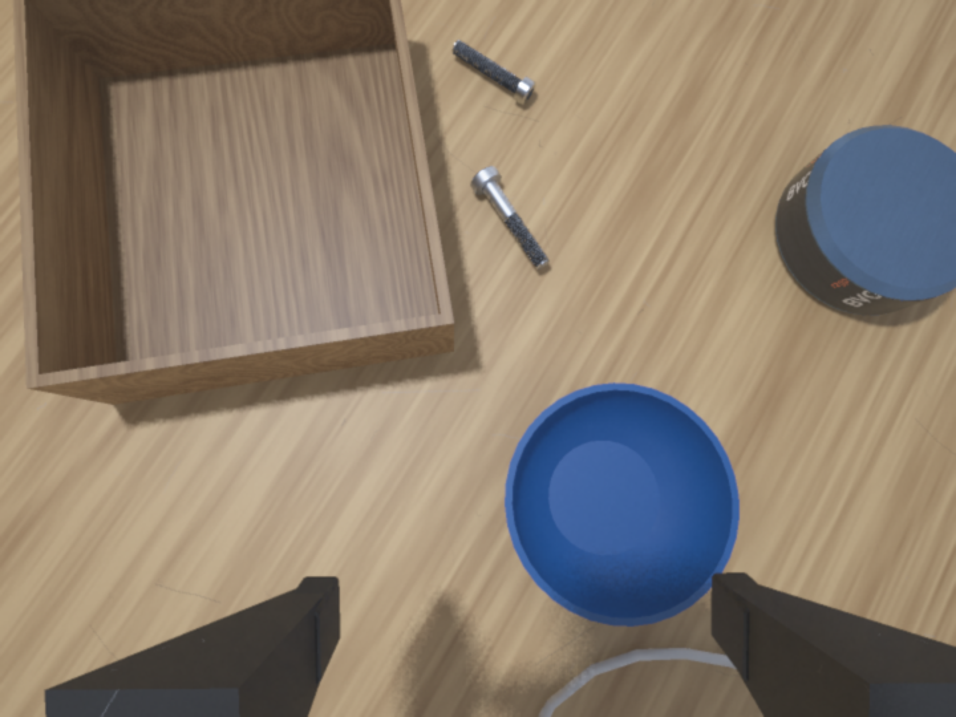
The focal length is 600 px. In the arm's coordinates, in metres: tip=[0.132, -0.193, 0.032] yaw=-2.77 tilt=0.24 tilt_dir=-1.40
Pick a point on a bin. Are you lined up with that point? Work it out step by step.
Bin: pixel (221, 194)
Where the gripper would land: (493, 545)
Gap right in the image ≈ -0.130 m
Gap up in the image ≈ 0.165 m
Image right, in the arm's axes = (cos(yaw), sin(yaw)) = (cos(-2.77), sin(-2.77)) = (-0.932, -0.363)
Image up, in the arm's axes = (-sin(yaw), cos(yaw)) = (0.363, -0.932)
Move = gap right × image right + gap up × image up = -0.130 × (-0.932, -0.363) + 0.165 × (0.363, -0.932) = (0.181, -0.107) m
Goal = tip + move = (0.132, -0.193) + (0.181, -0.107) = (0.313, -0.300) m
Length of the move = √(0.181² + (-0.107)²) = 0.210 m
Lined up (within 0.02 m)? 0.210 ≥ 0.02, so no
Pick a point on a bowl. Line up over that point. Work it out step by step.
Bowl: pixel (622, 503)
Where the gripper would land: (493, 545)
Gap right in the image ≈ 0.059 m
Gap up in the image ≈ 0.018 m
Image right, in the arm's axes = (cos(yaw), sin(yaw)) = (cos(-2.77), sin(-2.77)) = (-0.932, -0.363)
Image up, in the arm's axes = (-sin(yaw), cos(yaw)) = (0.363, -0.932)
Move = gap right × image right + gap up × image up = 0.059 × (-0.932, -0.363) + 0.018 × (0.363, -0.932) = (-0.048, -0.038) m
Goal = tip + move = (0.132, -0.193) + (-0.048, -0.038) = (0.084, -0.231) m
Length of the move = √((-0.048)² + (-0.038)²) = 0.061 m
Already lined up (within 0.02 m)? 0.061 ≥ 0.02, so no
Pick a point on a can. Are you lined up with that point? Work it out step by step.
Can: pixel (873, 221)
Where the gripper would land: (493, 545)
Gap right in the image ≈ 0.169 m
Gap up in the image ≈ 0.140 m
Image right, in the arm's axes = (cos(yaw), sin(yaw)) = (cos(-2.77), sin(-2.77)) = (-0.932, -0.363)
Image up, in the arm's axes = (-sin(yaw), cos(yaw)) = (0.363, -0.932)
Move = gap right × image right + gap up × image up = 0.169 × (-0.932, -0.363) + 0.140 × (0.363, -0.932) = (-0.107, -0.192) m
Goal = tip + move = (0.132, -0.193) + (-0.107, -0.192) = (0.025, -0.385) m
Length of the move = √((-0.107)² + (-0.192)²) = 0.220 m
Lined up (within 0.02 m)? 0.220 ≥ 0.02, so no
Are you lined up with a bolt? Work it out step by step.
Bolt: pixel (507, 213)
Where the gripper would land: (493, 545)
Gap right in the image ≈ 0.008 m
Gap up in the image ≈ 0.153 m
Image right, in the arm's axes = (cos(yaw), sin(yaw)) = (cos(-2.77), sin(-2.77)) = (-0.932, -0.363)
Image up, in the arm's axes = (-sin(yaw), cos(yaw)) = (0.363, -0.932)
Move = gap right × image right + gap up × image up = 0.008 × (-0.932, -0.363) + 0.153 × (0.363, -0.932) = (0.048, -0.145) m
Goal = tip + move = (0.132, -0.193) + (0.048, -0.145) = (0.180, -0.338) m
Length of the move = √(0.048² + (-0.145)²) = 0.153 m
Lined up (within 0.02 m)? 0.153 ≥ 0.02, so no
